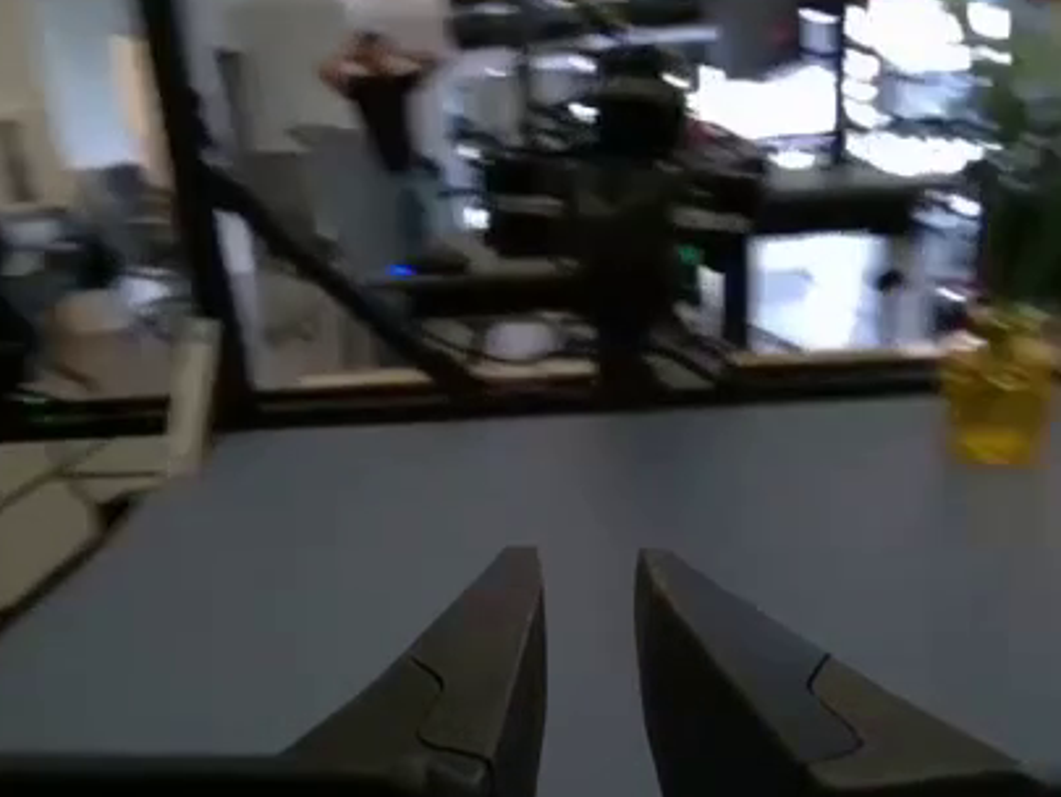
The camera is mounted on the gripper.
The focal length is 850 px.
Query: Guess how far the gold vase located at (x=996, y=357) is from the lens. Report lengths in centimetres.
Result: 57.3
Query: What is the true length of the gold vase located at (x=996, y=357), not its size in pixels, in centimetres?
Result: 10.8
